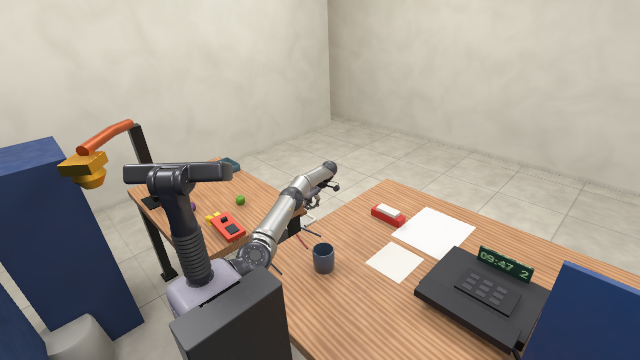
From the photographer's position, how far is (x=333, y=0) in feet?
15.91

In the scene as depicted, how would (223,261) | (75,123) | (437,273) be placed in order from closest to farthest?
(223,261)
(437,273)
(75,123)

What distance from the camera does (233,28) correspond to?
3.65m

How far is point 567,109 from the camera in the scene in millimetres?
3259

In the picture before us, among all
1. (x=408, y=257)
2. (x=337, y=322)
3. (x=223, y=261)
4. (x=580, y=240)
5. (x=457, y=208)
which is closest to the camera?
(x=223, y=261)

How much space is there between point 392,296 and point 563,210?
2620 mm

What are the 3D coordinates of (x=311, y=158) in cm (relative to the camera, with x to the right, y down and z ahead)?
(-11.2, -28.4, 420.3)

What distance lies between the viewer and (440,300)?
44.97 inches

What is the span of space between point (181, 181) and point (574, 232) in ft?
10.54

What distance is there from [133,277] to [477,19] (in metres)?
4.23

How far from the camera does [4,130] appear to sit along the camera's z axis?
8.542ft

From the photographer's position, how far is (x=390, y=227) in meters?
1.65

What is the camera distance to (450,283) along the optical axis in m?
1.25

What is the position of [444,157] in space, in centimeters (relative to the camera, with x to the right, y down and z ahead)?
(158.8, -28.7, 405.3)

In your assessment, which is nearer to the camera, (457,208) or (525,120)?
(457,208)

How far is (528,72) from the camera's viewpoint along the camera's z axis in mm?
3384

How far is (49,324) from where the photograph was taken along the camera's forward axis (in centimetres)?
170.3

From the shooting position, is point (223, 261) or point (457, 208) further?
point (457, 208)

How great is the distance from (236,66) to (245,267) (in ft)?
11.31

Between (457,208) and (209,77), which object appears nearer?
(457,208)

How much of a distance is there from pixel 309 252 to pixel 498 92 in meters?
3.31

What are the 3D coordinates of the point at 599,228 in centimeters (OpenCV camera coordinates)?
(239.4, 41.5, 272.1)

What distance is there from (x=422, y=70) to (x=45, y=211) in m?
4.14
